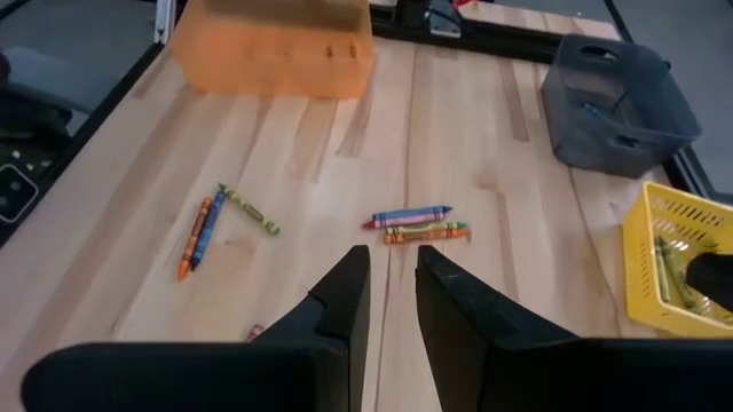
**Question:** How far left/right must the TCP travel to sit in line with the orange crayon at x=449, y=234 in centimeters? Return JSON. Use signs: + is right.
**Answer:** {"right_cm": 7.9}

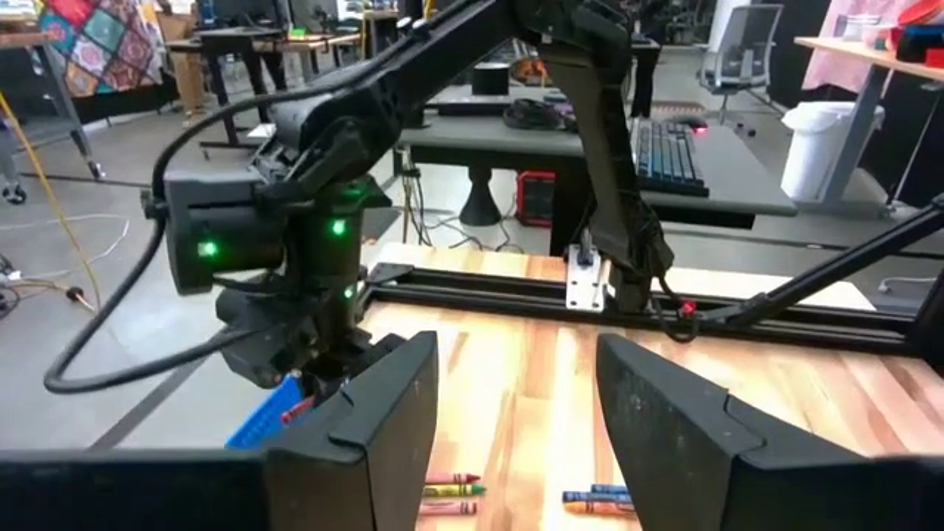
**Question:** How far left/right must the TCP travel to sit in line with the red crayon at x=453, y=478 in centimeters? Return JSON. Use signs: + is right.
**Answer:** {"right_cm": -3.2}

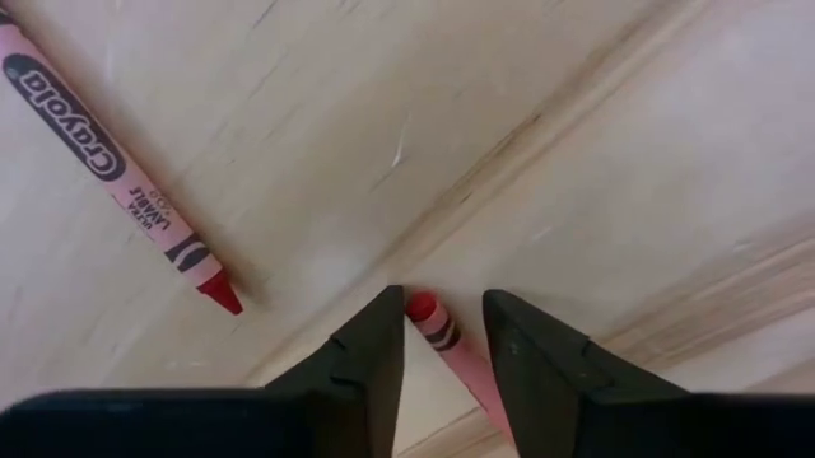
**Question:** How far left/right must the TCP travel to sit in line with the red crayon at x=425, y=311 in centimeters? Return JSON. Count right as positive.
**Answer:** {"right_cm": -0.6}

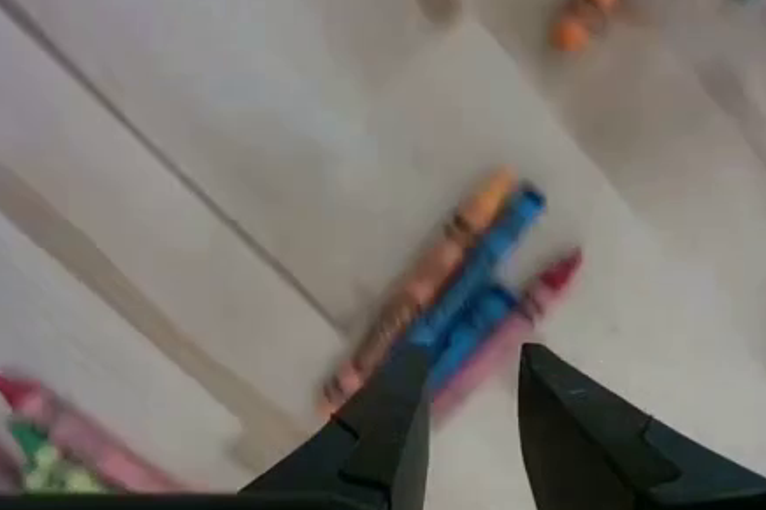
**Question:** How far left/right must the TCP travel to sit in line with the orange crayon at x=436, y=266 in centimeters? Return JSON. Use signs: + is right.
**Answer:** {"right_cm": -1.0}

